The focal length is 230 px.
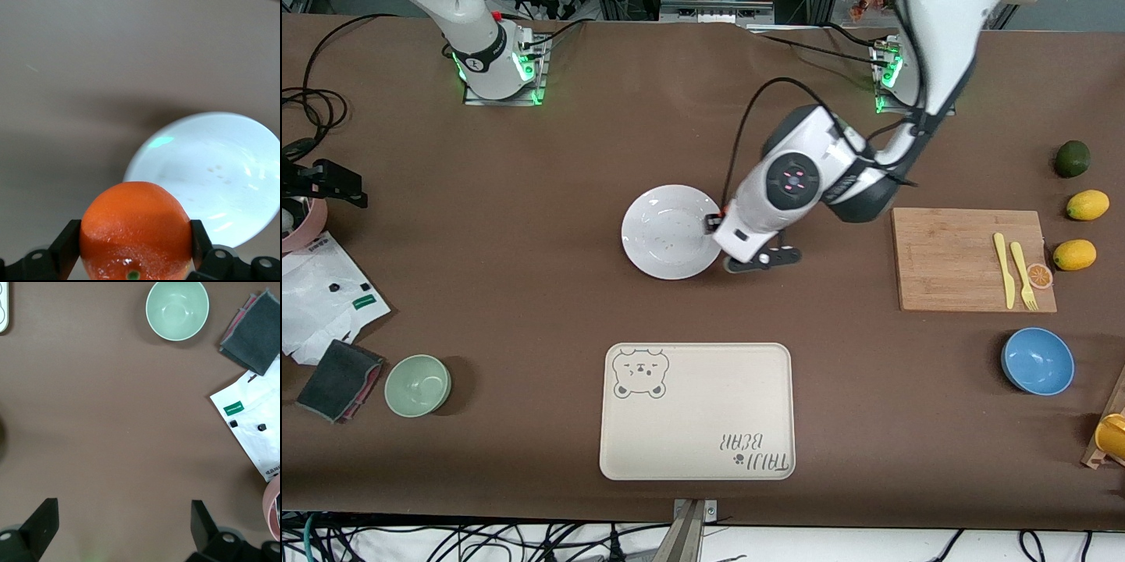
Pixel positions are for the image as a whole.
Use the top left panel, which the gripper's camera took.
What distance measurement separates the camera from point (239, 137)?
0.946ft

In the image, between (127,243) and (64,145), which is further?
(64,145)

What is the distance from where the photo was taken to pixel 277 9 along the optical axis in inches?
10.01

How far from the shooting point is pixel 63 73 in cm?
26.4

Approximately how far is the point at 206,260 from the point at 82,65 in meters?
0.234

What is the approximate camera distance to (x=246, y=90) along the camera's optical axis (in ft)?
0.941

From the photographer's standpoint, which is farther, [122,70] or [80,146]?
[80,146]

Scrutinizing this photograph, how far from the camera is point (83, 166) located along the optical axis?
1.016ft

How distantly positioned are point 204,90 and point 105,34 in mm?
135

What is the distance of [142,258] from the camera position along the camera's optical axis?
124mm

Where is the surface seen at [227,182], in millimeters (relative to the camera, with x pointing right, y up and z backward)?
(129, -62, -325)

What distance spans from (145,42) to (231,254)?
0.229m

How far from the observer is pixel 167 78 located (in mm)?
275

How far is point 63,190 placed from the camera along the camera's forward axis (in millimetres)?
321

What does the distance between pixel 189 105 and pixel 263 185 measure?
0.159 m

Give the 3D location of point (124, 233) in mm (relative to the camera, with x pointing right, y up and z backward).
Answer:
(-9, -53, -127)

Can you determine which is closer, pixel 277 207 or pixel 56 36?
pixel 56 36
